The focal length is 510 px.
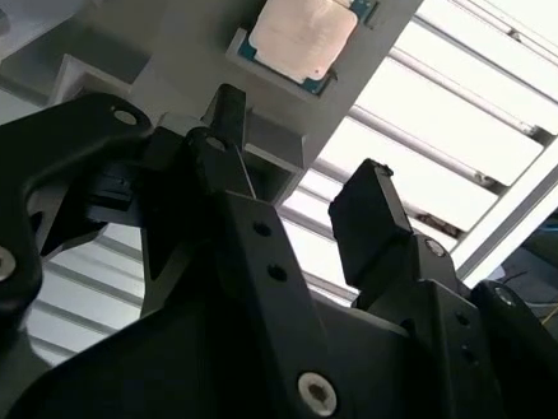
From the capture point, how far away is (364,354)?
0.083 meters

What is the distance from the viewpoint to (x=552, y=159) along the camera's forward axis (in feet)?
0.987

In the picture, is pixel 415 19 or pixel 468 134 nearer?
pixel 415 19

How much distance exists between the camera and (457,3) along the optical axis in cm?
25.2

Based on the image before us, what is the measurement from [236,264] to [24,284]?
0.030 m

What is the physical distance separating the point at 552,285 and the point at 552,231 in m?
0.214

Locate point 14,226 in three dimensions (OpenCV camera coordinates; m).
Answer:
(-0.037, 0.002, 0.070)

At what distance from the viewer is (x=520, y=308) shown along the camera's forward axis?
4.46 inches

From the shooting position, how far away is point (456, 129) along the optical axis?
29.1 cm

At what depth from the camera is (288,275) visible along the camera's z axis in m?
0.081

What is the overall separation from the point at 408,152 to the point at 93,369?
0.262 metres

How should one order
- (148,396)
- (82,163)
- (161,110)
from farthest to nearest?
(161,110)
(82,163)
(148,396)

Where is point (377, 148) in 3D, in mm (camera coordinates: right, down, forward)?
(58, -36, 297)

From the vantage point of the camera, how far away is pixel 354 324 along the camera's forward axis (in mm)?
88

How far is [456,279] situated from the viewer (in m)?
0.118

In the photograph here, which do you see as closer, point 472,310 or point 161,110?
point 472,310

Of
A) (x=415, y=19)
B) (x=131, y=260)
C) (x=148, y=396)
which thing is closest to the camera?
(x=148, y=396)

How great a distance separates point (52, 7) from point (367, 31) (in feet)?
0.485

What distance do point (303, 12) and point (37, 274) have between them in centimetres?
20.0

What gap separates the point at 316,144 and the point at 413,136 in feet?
0.187

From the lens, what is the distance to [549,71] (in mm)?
272

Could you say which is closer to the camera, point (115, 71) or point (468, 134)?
point (115, 71)

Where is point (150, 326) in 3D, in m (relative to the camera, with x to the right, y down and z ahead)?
(-0.018, 0.016, 0.071)
